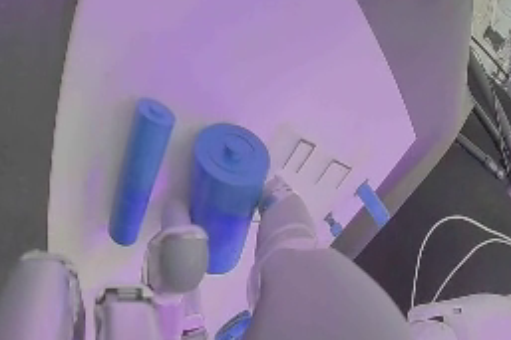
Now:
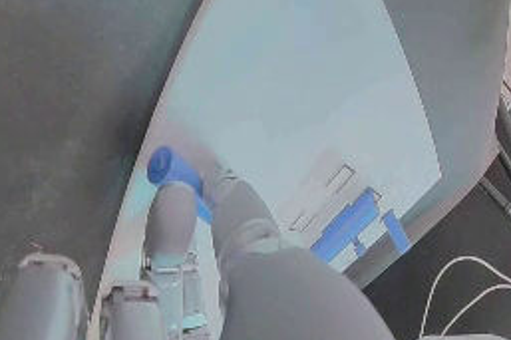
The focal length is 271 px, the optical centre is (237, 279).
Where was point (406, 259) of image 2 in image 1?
[387, 230]
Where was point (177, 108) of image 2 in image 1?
[81, 112]
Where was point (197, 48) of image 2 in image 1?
[88, 36]
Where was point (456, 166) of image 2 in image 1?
[430, 125]
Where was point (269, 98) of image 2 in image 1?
[193, 76]
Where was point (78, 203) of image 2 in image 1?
[1, 242]
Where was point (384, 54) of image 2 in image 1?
[332, 4]
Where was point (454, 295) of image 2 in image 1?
[442, 258]
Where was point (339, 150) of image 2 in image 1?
[293, 124]
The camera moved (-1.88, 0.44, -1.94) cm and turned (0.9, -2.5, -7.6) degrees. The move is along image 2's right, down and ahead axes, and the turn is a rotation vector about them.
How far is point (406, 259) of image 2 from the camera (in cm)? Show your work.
Match in image 1: (387, 230)
Lens distortion: too large to triangulate
Estimated depth ≈ 70.4 cm
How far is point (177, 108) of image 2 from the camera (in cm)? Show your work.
Match in image 1: (81, 112)
Lens distortion: too large to triangulate
Estimated depth ≈ 9.6 cm
